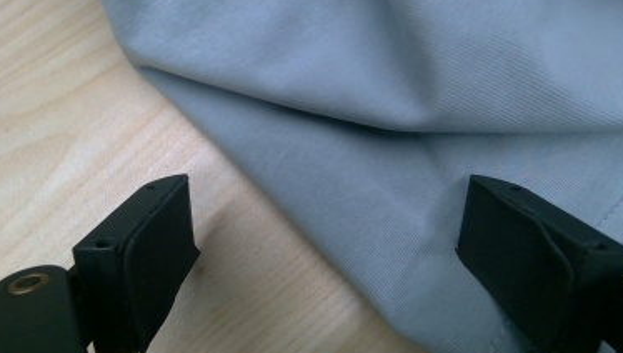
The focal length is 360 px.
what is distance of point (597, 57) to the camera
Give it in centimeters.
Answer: 10.0 centimeters
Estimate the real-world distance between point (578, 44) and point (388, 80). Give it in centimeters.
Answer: 5.5 centimeters
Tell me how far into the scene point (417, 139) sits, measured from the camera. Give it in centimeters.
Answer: 10.0 centimeters
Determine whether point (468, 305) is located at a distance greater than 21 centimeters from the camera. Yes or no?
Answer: No
